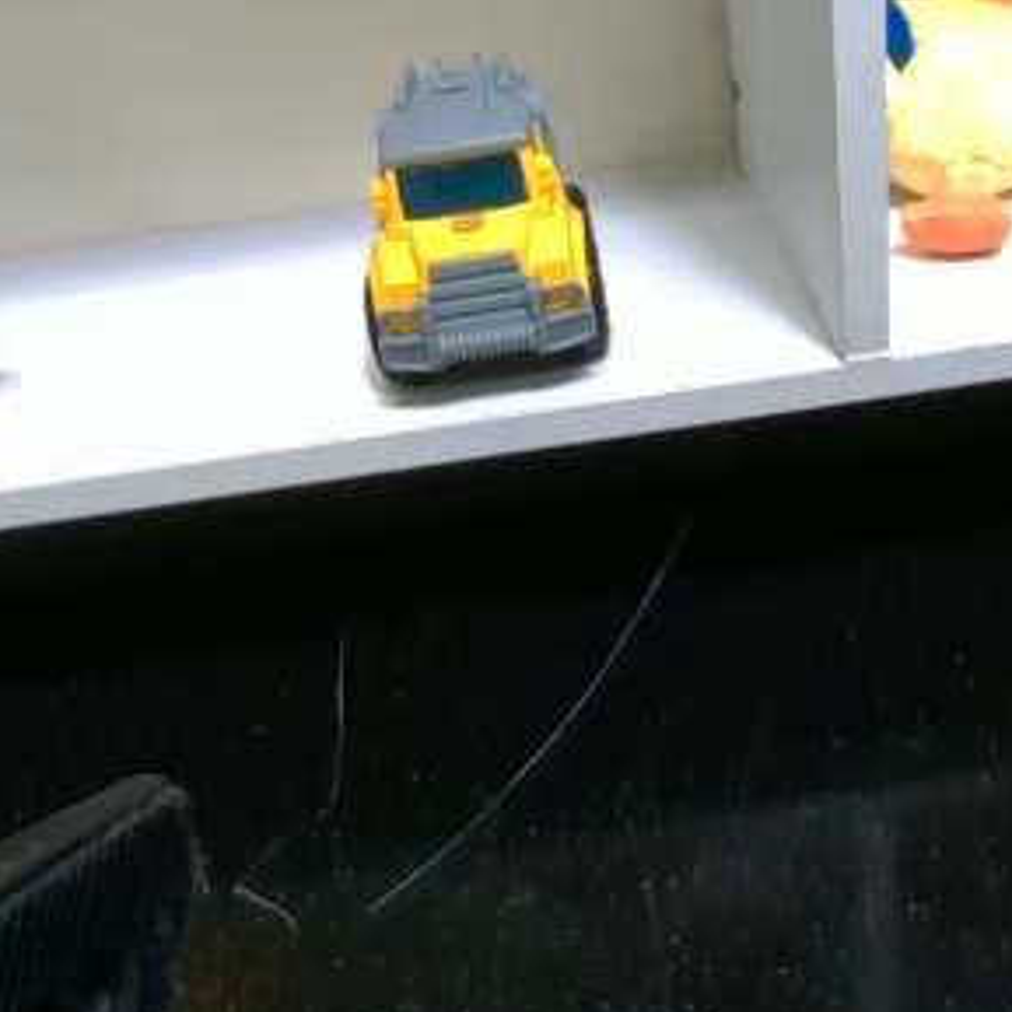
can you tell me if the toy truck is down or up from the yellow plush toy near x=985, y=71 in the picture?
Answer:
down
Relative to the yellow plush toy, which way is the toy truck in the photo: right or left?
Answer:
left
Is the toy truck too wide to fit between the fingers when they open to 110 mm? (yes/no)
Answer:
no
